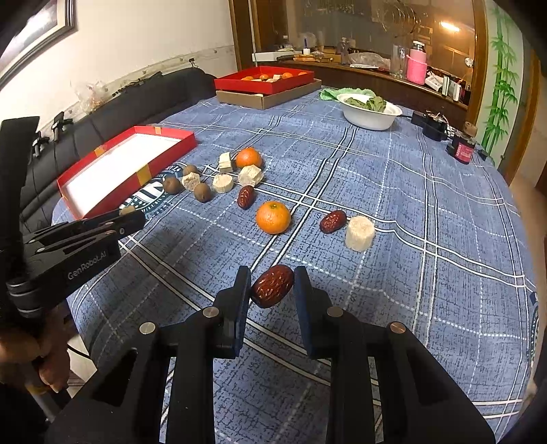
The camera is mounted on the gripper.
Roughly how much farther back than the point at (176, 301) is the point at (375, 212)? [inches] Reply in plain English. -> 2.3 inches behind.
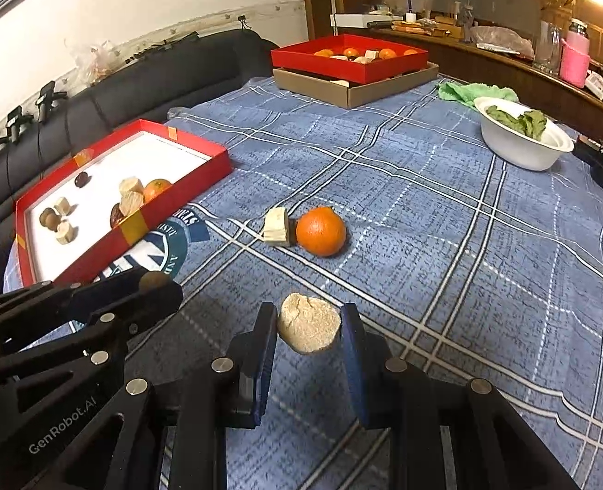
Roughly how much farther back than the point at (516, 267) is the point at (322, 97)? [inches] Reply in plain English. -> 9.9 inches behind.
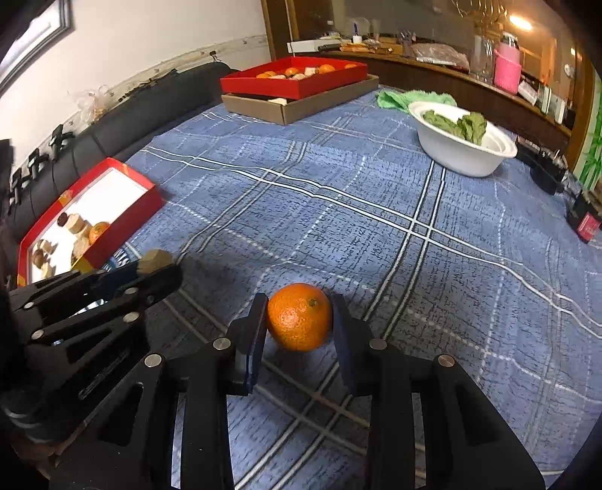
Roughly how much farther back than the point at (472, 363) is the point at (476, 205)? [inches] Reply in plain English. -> 3.1 inches behind.
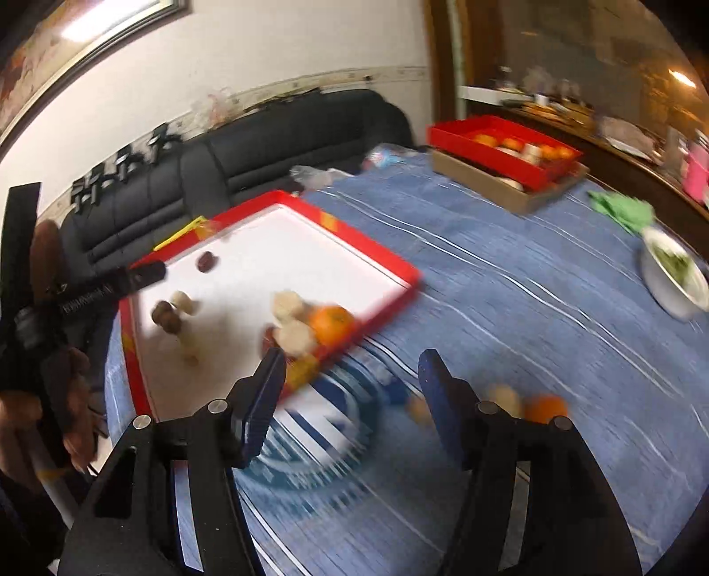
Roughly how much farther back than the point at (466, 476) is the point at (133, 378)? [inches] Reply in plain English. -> 1.7 inches behind.
